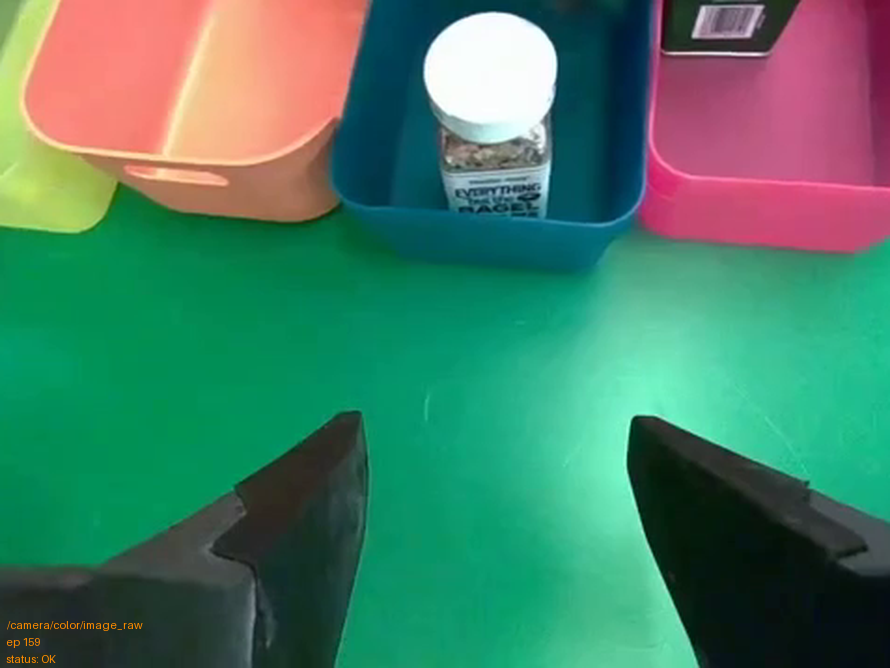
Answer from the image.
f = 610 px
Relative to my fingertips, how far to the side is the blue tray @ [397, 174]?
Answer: 3.4cm to the left.
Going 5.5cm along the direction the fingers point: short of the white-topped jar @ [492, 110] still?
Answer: Yes.
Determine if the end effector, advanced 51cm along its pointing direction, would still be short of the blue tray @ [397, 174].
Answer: No.
